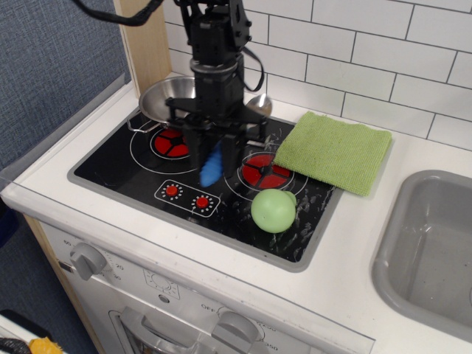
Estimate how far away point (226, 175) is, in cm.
42.5
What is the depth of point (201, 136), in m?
0.424
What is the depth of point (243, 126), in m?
0.402
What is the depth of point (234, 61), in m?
0.377
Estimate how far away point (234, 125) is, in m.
0.403
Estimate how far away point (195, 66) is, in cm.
37.0
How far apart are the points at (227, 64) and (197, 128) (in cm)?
7.0
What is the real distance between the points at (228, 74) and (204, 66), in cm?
2.0
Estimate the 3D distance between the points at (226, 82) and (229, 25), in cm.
4.6
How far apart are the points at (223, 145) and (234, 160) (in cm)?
1.8
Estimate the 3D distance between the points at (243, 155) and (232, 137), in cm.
4.1
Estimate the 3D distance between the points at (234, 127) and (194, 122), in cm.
4.0
